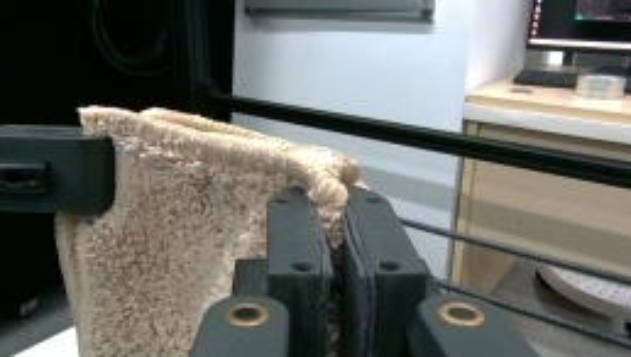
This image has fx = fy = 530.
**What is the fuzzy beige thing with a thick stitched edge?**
It looks like a towel or a similar piece of terry cloth.

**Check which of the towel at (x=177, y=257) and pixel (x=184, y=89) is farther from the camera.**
Pixel (x=184, y=89).

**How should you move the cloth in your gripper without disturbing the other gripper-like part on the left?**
Keep a firm hold on the cloth's edge and move slowly, so it isn't tugged against the dark part at its left side.

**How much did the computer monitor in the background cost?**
Can't tell from the photo.

